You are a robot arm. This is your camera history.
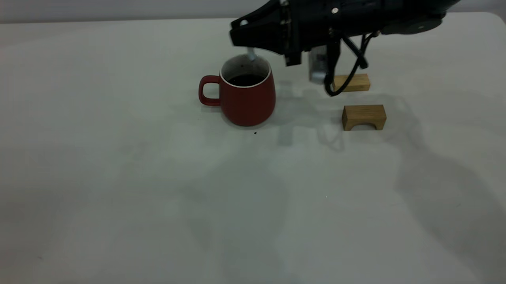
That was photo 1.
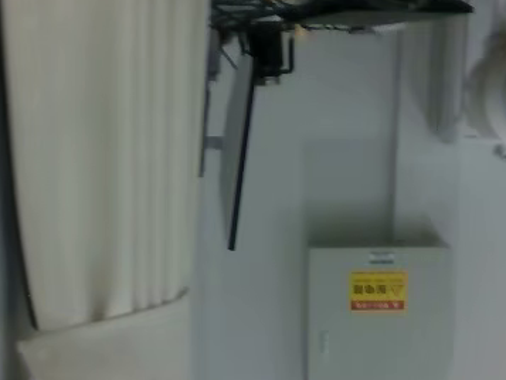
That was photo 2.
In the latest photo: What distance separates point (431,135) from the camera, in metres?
3.5 meters
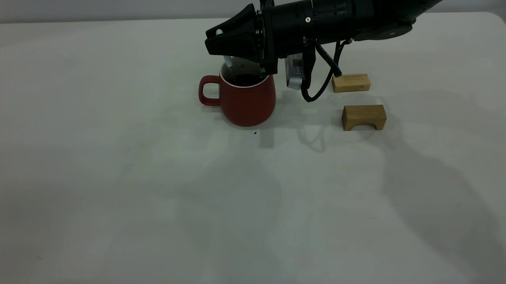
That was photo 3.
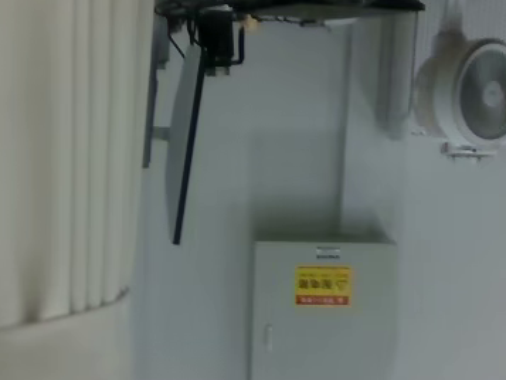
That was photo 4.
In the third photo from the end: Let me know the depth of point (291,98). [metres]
3.5 meters
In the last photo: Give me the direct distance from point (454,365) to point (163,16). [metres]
2.1 meters
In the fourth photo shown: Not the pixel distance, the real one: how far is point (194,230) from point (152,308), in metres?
0.4 meters
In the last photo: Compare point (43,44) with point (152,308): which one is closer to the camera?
point (43,44)
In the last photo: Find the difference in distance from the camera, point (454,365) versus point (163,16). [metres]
1.4 meters
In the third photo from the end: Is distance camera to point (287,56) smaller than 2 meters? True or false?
false
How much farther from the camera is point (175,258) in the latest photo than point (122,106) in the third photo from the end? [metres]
2.8 meters
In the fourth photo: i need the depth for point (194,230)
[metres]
3.6 meters
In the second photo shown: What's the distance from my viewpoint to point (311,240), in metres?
3.6 meters
